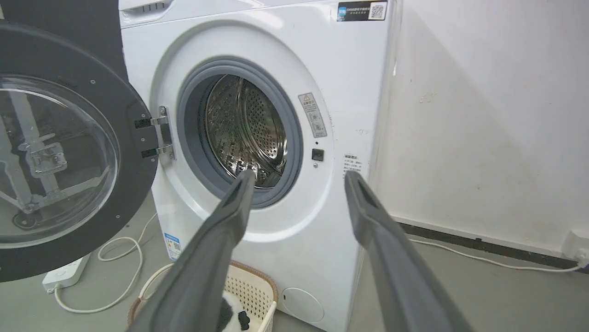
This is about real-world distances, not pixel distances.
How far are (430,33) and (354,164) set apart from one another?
61.3 cm

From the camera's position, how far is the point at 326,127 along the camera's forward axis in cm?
39.7

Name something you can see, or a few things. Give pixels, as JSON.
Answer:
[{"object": "steel drum", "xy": [239, 133]}]

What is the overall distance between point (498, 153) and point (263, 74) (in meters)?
0.796

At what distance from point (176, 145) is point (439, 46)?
32.87 inches

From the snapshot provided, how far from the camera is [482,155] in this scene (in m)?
0.736

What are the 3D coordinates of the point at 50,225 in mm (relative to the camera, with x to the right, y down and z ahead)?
(-469, 119, 412)

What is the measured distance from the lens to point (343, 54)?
0.332 m

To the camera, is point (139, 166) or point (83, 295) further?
point (83, 295)

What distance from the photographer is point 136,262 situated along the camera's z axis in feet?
2.580

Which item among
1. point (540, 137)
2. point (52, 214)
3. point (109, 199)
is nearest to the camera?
point (52, 214)

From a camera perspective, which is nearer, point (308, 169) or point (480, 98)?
point (308, 169)

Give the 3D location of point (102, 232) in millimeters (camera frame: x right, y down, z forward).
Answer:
(-438, 157, 501)

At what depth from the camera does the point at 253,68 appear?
16.45 inches

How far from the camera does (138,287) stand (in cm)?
69.0

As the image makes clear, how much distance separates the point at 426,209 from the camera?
0.865 m

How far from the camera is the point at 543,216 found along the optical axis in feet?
2.344

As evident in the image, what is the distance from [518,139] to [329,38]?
2.472 ft
